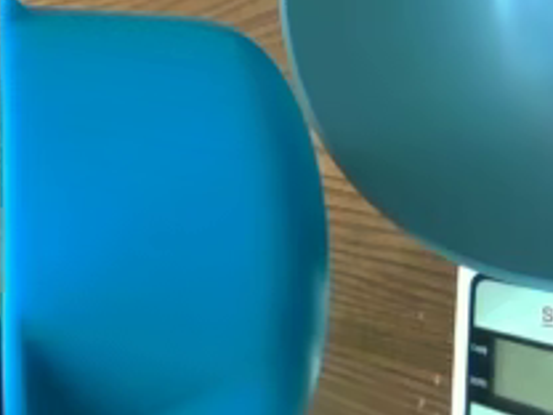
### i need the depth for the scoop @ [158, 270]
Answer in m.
Somewhere near 0.11 metres.

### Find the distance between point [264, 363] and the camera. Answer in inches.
Point [264, 363] sits about 4 inches away.

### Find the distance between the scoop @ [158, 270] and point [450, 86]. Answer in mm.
Best guess: 164 millimetres.

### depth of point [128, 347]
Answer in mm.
I'd say 104 millimetres.

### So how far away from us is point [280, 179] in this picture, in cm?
It's roughly 12 centimetres from the lens.

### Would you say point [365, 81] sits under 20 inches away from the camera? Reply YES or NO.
YES

